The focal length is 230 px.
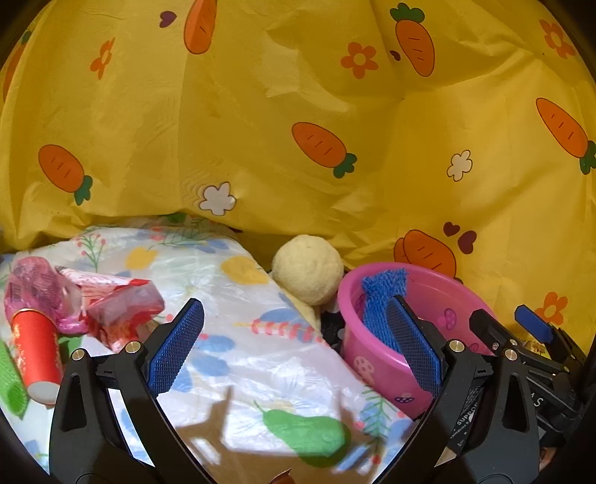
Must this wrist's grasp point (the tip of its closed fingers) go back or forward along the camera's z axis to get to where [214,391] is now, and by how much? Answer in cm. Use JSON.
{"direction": "forward", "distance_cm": 3.9}

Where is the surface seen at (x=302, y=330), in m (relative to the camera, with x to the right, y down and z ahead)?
(0.010, 0.116, 0.269)

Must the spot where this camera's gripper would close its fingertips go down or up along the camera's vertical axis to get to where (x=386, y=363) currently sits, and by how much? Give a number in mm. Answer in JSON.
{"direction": "down", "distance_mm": 80}

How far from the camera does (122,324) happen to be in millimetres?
165

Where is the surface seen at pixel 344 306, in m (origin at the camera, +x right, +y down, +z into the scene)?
(0.053, 0.073, 0.229)

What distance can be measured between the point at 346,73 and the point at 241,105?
0.226 metres

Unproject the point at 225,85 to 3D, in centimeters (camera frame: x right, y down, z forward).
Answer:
(-11.4, -24.8, 29.7)

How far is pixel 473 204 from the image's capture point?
323 mm

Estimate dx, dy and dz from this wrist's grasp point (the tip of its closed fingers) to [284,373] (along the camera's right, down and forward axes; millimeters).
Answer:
(-11, 107, 75)

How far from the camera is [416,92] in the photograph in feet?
1.275

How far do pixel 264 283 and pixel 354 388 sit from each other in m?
0.203

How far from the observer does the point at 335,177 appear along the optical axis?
501 mm

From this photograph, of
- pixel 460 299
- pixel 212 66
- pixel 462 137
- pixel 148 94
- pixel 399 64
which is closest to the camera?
pixel 148 94

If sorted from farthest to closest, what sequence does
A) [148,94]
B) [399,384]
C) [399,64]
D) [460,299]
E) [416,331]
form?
[399,64] → [460,299] → [148,94] → [399,384] → [416,331]

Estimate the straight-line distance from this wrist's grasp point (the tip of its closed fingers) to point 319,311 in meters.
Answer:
0.332

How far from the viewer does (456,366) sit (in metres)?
0.053

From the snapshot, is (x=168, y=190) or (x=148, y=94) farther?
(x=168, y=190)

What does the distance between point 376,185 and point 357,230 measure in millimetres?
124

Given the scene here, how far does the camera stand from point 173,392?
15.4 cm

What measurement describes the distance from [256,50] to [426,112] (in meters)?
0.379

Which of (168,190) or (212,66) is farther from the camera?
(168,190)

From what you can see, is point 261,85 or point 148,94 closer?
point 148,94

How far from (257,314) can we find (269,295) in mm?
42

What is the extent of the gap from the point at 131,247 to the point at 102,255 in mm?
59

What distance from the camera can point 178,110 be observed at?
0.809ft

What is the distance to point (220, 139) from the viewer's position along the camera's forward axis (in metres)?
0.318

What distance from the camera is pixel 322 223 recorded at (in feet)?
1.798
